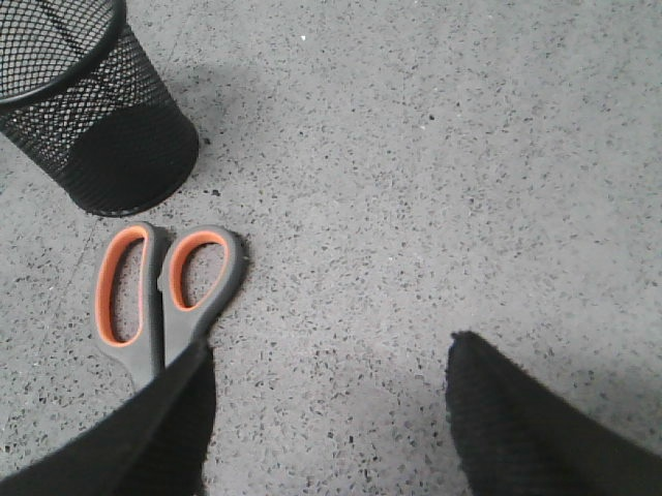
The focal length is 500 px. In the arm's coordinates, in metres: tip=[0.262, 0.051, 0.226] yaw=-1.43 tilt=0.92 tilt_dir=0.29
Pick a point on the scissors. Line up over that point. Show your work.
Scissors: pixel (171, 322)
Where the gripper would land: (389, 449)
Offset right in the image ≈ -0.097 m
Offset up in the image ≈ 0.059 m
Image right, in the arm's axes = (cos(yaw), sin(yaw)) = (cos(-1.43), sin(-1.43)) = (0.140, -0.990)
Image up, in the arm's axes = (-sin(yaw), cos(yaw)) = (0.990, 0.140)
Move = offset right · image right + offset up · image up = -0.097 · (0.140, -0.990) + 0.059 · (0.990, 0.140) = (0.045, 0.104) m
New position = tip + move = (0.262, 0.051) + (0.045, 0.104) = (0.307, 0.155) m
Length of the move = √(0.045² + 0.104²) = 0.113 m
Already lined up (within 0.02 m)? 0.113 ≥ 0.02, so no
